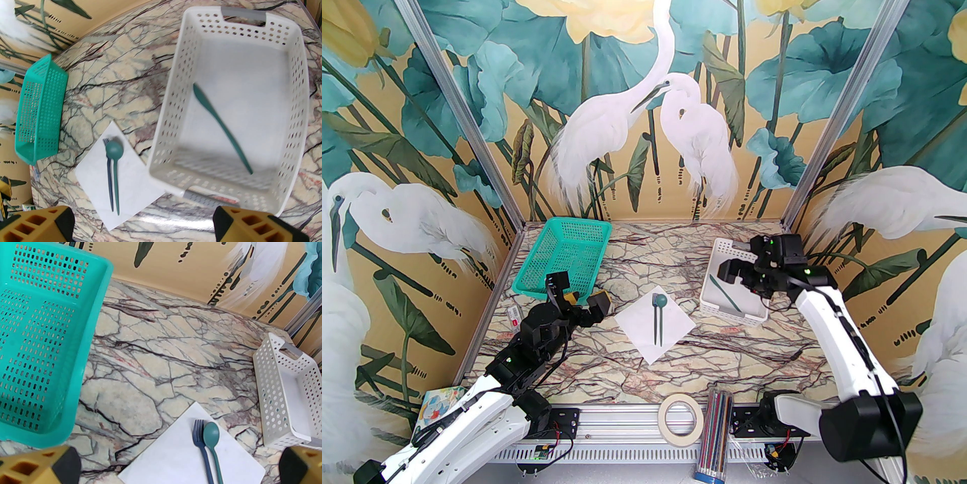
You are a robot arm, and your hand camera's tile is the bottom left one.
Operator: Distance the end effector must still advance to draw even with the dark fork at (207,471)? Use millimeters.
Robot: Approximately 138 millimeters.
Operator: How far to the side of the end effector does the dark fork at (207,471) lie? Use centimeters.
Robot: Probably 5.3 centimeters right.
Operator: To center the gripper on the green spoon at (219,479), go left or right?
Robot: That's right.
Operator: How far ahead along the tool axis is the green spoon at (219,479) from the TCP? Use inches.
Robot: About 5.1 inches along the axis.
